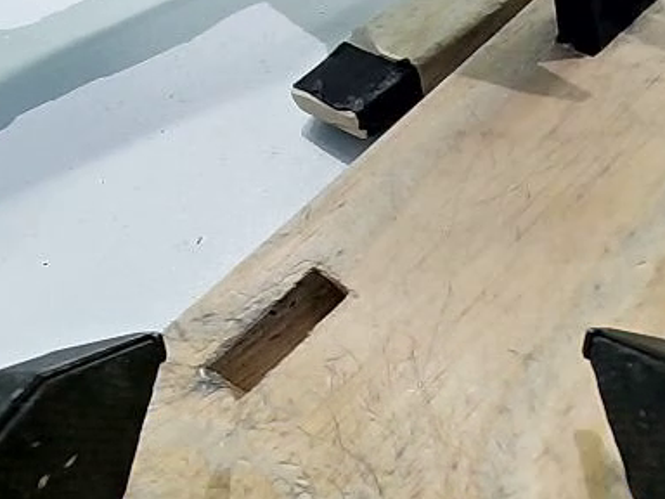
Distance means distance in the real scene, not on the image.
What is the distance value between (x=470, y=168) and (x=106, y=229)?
138mm

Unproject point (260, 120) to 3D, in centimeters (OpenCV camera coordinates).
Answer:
(-2.8, -5.1, 22.1)

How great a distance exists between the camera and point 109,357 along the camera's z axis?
8.5cm

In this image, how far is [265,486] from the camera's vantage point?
0.110 m

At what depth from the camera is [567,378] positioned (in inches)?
4.24

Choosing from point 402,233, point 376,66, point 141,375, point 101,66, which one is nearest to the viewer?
point 141,375

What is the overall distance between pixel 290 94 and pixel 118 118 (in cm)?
7.7

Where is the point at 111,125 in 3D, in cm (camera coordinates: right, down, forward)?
(-9.3, -5.2, 24.3)

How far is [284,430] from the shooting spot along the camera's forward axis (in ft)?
0.381

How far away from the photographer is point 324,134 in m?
0.208

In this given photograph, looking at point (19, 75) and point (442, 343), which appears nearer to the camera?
point (442, 343)

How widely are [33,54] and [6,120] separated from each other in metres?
0.045

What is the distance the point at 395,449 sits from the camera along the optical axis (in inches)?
4.25

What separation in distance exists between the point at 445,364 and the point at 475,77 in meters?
0.095

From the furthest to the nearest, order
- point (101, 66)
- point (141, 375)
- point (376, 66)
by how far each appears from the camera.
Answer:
point (101, 66), point (376, 66), point (141, 375)

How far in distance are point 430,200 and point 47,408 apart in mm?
103

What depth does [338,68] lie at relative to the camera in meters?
0.198

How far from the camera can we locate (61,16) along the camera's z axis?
0.304 m

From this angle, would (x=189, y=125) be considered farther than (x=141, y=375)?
Yes

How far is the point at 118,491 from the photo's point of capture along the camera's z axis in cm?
8.3

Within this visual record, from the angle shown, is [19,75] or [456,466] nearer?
[456,466]

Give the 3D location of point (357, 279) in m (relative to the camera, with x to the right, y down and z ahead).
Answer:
(0.007, 0.008, 0.135)
